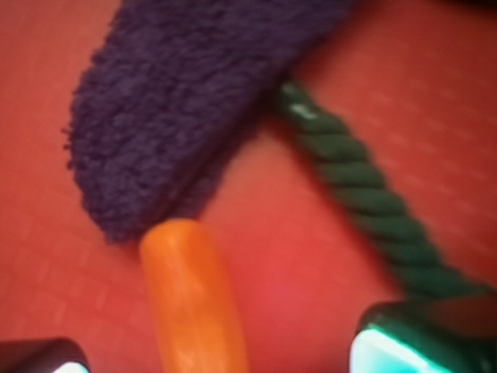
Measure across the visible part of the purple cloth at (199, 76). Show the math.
True size ≈ 3.7 cm
Edge pixels: (116, 14), (249, 114)
Size in the image = √((249 − 116)² + (114 − 14)²) = 166 px
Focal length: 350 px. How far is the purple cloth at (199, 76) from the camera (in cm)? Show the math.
Depth = focal length × true size / size in the image = 350 × 3.7 / 166 = 7.8 cm
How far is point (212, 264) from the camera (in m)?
0.070
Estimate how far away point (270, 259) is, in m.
0.088
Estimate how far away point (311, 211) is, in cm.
8.9
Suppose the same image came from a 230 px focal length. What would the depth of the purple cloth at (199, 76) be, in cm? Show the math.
Depth = focal length × true size / size in the image = 230 × 3.7 / 166 = 5.1 cm
